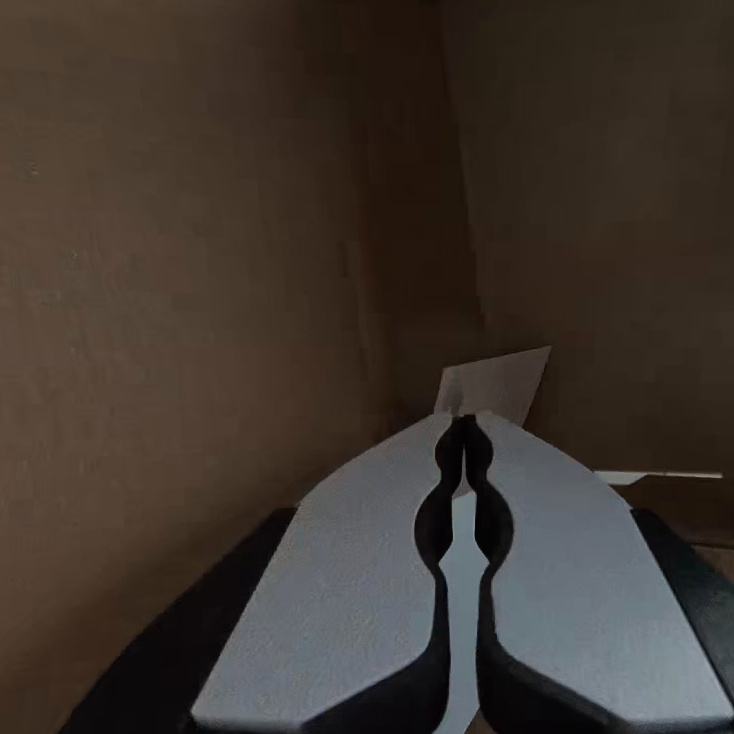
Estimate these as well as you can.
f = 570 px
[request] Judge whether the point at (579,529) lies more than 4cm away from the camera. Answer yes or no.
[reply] Yes.
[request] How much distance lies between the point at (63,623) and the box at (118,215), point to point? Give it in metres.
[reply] Approx. 0.074m.
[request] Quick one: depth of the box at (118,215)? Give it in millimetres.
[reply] Approx. 117mm.
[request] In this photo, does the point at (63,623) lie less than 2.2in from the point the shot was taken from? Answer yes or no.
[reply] No.
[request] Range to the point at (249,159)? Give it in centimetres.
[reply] Approx. 13.7cm.
